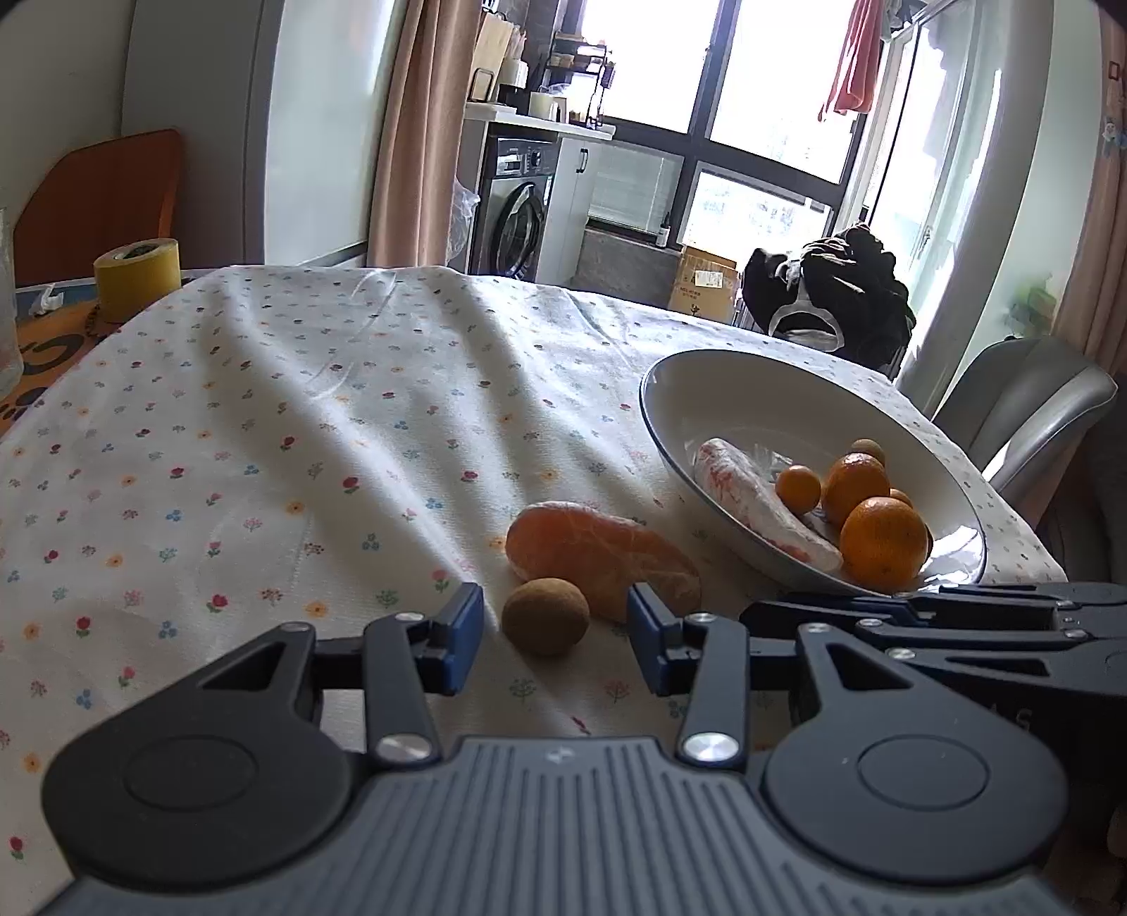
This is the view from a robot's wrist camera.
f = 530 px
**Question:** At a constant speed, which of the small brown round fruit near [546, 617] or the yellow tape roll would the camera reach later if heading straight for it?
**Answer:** the yellow tape roll

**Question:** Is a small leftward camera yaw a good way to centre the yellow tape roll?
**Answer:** yes

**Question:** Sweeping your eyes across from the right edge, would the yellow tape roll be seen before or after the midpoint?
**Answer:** after

